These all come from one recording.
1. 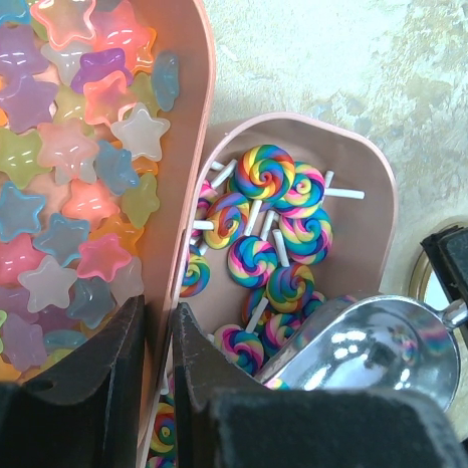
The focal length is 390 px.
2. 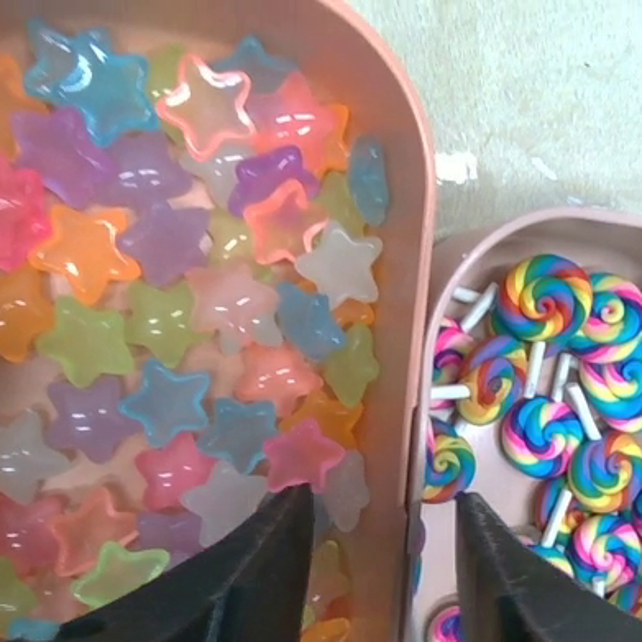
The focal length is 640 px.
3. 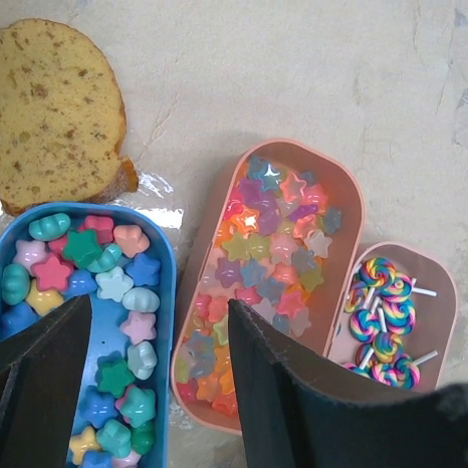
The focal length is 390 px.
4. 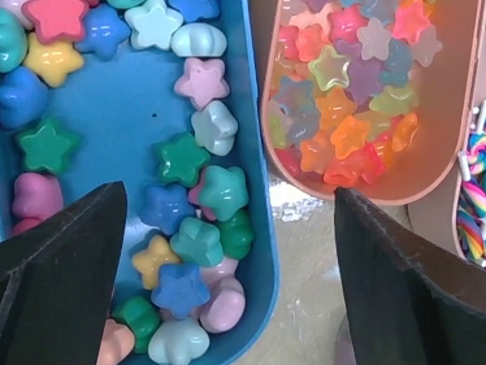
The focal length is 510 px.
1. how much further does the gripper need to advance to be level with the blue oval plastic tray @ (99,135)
Still 5.9 centimetres.
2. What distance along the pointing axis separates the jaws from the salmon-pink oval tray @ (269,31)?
About 8.2 centimetres along the axis.
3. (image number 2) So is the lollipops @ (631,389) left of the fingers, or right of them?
I'd say right.
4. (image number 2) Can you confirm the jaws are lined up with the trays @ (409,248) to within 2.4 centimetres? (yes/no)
No
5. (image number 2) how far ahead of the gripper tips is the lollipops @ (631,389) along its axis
4.8 centimetres from the fingertips.
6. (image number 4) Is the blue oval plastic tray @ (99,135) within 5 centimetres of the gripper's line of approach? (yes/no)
No
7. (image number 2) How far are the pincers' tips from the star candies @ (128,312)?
7.4 centimetres in a straight line.
